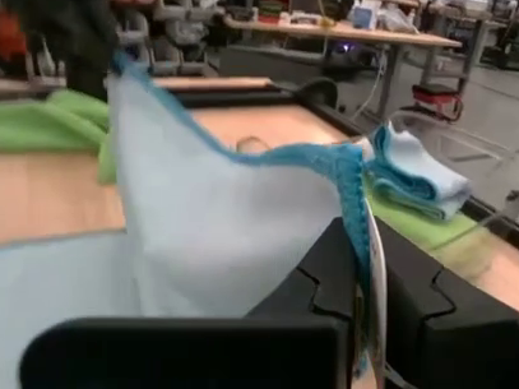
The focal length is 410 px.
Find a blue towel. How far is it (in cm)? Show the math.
Pixel: (411, 179)
Edge pixels: (372, 145), (456, 214)
Apparent size = sqrt((456 - 372)^2 + (214 - 145)^2) = 109 px
Physical size: about 10.2 cm
Depth = focal length * physical size / apparent size = 410 * 10.2 / 109 = 38.4 cm
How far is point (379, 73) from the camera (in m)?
3.464
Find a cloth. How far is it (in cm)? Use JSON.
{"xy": [60, 123], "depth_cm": 48.8}
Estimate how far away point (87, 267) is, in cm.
32.9
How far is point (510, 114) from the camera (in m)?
4.166
